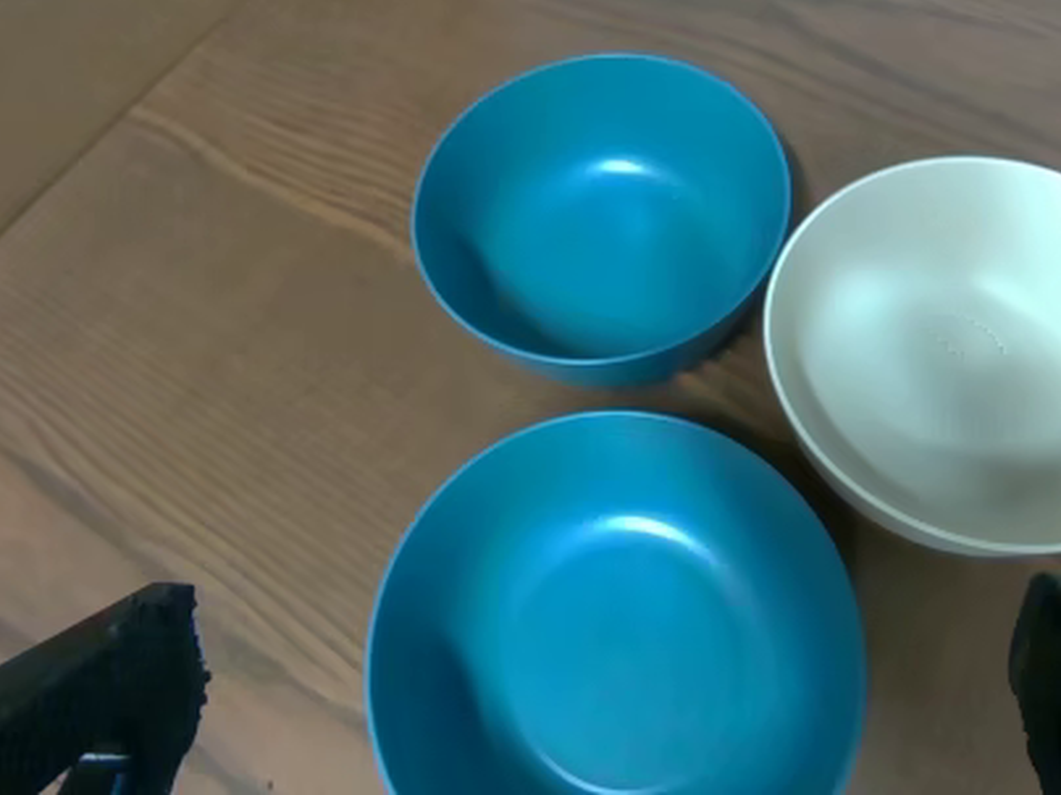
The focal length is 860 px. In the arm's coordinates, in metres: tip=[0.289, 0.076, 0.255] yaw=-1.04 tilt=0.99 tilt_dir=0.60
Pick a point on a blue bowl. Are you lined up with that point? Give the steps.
Blue bowl: pixel (615, 636)
Spot straight below the gripper: (652, 761)
Gap right in the image ≈ -0.013 m
Gap up in the image ≈ 0.046 m
Image right, in the arm's axes = (cos(yaw), sin(yaw)) = (cos(-1.04), sin(-1.04)) = (0.506, -0.862)
Image up, in the arm's axes = (-sin(yaw), cos(yaw)) = (0.862, 0.506)
Move = gap right × image right + gap up × image up = -0.013 × (0.506, -0.862) + 0.046 × (0.862, 0.506) = (0.033, 0.034) m
Goal = tip + move = (0.289, 0.076) + (0.033, 0.034) = (0.322, 0.110) m
Distance to move = √(0.033² + 0.034²) = 0.047 m
Lined up (within 0.02 m)? 0.047 ≥ 0.02, so no
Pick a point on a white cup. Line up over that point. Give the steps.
White cup: pixel (999, 350)
Spot straight below the gripper: (652, 761)
Gap right in the image ≈ 0.163 m
Gap up in the image ≈ 0.167 m
Image right, in the arm's axes = (cos(yaw), sin(yaw)) = (cos(-1.04), sin(-1.04)) = (0.506, -0.862)
Image up, in the arm's axes = (-sin(yaw), cos(yaw)) = (0.862, 0.506)
Move = gap right × image right + gap up × image up = 0.163 × (0.506, -0.862) + 0.167 × (0.862, 0.506) = (0.226, -0.056) m
Goal = tip + move = (0.289, 0.076) + (0.226, -0.056) = (0.515, 0.020) m
Distance to move = √(0.226² + (-0.056)²) = 0.233 m
Lined up to begin with (within 0.02 m)? 0.233 ≥ 0.02, so no
